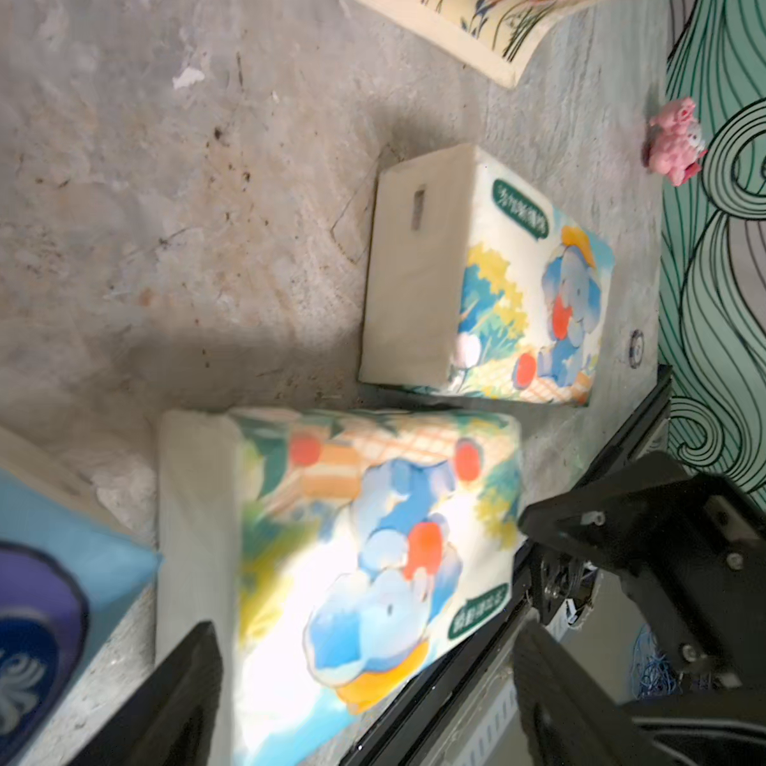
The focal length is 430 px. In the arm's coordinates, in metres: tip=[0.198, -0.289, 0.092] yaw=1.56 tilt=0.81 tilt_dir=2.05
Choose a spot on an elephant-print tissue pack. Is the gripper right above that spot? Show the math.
Elephant-print tissue pack: pixel (488, 275)
Spot straight below the gripper: (292, 578)
Error right in the image ~ 0.087 m
Error up in the image ~ 0.082 m
Image right, in the arm's axes = (cos(yaw), sin(yaw)) = (cos(1.56), sin(1.56)) = (0.011, 1.000)
Image up, in the arm's axes = (-sin(yaw), cos(yaw)) = (-1.000, 0.011)
Move = error right * image right + error up * image up = 0.087 * (0.011, 1.000) + 0.082 * (-1.000, 0.011) = (-0.081, 0.088) m
New position = tip + move = (0.198, -0.289) + (-0.081, 0.088) = (0.117, -0.201) m
Length of the move = sqrt((-0.081)**2 + 0.088**2) = 0.120 m
Lined up (within 0.02 m)? 0.120 >= 0.02, so no
